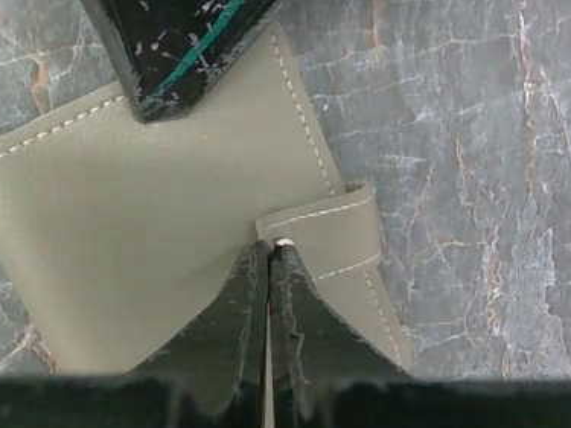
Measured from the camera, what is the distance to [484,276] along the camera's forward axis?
0.672 feet

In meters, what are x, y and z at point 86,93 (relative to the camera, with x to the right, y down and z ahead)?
(-0.045, -0.027, 0.147)

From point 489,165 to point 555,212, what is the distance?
32mm

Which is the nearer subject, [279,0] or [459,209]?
[279,0]

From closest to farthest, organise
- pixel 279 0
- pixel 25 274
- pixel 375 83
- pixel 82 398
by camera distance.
1. pixel 82 398
2. pixel 279 0
3. pixel 25 274
4. pixel 375 83

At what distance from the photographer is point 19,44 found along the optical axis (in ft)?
0.458

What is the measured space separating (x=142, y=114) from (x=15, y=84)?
2.9 centimetres

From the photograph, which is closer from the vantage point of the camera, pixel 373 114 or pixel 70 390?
pixel 70 390

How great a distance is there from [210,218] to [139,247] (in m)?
0.018

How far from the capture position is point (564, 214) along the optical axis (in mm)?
211

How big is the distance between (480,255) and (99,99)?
12.2 centimetres

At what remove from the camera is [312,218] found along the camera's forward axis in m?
0.163

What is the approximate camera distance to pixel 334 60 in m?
0.168

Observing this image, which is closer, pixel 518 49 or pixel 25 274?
pixel 25 274

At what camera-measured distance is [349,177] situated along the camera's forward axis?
7.03 inches

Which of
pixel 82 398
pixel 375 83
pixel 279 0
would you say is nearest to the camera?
pixel 82 398

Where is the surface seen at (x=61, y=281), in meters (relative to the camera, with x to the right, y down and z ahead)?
(-0.051, 0.015, 0.149)

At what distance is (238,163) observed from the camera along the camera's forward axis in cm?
15.5

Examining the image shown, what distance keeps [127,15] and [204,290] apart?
0.230 feet

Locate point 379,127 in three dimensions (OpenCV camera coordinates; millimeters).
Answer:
(26, -24, 178)

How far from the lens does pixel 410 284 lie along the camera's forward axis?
195 millimetres

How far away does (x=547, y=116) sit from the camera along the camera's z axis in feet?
0.652

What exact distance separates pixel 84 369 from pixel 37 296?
0.022 meters
